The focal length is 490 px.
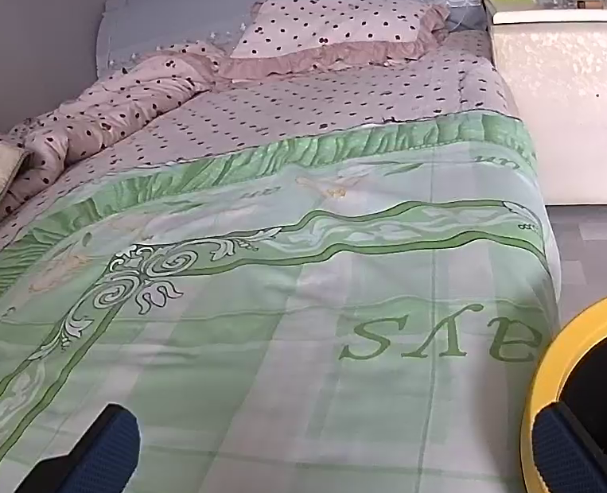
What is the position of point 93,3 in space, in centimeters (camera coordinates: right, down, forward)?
(-124.3, -142.0, 241.8)

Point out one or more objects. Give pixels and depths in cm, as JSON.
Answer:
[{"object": "white nightstand", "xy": [574, 102], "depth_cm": 111.1}]

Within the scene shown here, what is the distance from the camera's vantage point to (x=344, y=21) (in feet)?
5.405

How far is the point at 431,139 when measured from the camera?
0.743 m

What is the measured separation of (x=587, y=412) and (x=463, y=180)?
355mm

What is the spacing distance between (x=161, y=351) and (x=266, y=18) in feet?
5.525

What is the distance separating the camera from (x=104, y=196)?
3.283 ft

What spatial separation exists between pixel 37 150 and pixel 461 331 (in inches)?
52.15

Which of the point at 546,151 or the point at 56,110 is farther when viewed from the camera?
the point at 56,110

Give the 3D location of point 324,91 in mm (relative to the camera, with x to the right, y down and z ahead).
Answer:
(59, -470, 1433)

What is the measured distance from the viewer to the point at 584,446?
0.268 feet

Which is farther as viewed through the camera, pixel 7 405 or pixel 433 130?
pixel 433 130

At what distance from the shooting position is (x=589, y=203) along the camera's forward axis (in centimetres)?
126.5

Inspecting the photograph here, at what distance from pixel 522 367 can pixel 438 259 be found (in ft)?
0.514

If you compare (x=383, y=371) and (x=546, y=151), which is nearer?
(x=383, y=371)

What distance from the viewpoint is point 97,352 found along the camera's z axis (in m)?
0.493

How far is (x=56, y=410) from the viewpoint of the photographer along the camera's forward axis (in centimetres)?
42.2

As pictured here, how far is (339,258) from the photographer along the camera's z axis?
0.513 m
